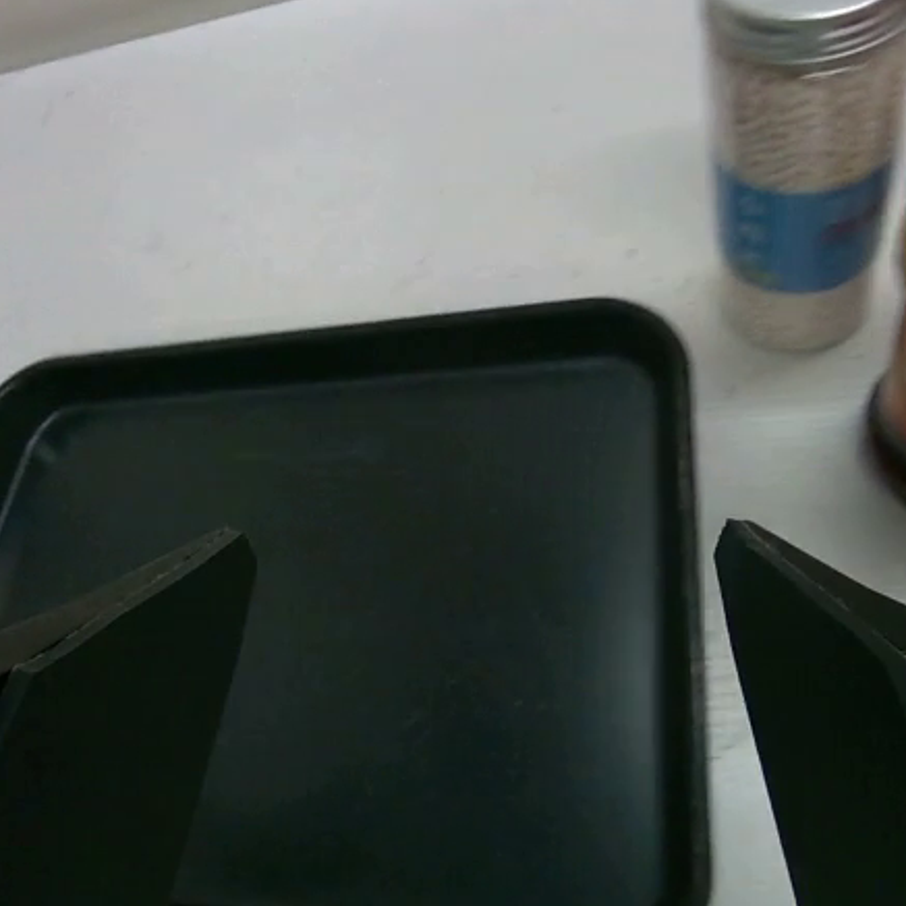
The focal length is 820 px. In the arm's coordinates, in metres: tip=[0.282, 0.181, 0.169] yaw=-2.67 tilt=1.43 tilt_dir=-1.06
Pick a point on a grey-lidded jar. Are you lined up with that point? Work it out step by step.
Grey-lidded jar: pixel (811, 15)
Where the gripper would land, going straight down: (621, 723)
Error right in the picture ≈ 0.084 m
Error up in the picture ≈ 0.130 m
Picture right, in the arm's axes = (cos(yaw), sin(yaw)) = (cos(-2.67), sin(-2.67)) = (-0.891, -0.454)
Picture up, in the arm's axes = (-sin(yaw), cos(yaw)) = (0.454, -0.891)
Move = error right × picture right + error up × picture up = 0.084 × (-0.891, -0.454) + 0.130 × (0.454, -0.891) = (-0.016, -0.154) m
New position = tip + move = (0.282, 0.181) + (-0.016, -0.154) = (0.266, 0.027) m
Distance to move = √((-0.016)² + (-0.154)²) = 0.155 m
Lined up (within 0.02 m)? 0.155 ≥ 0.02, so no
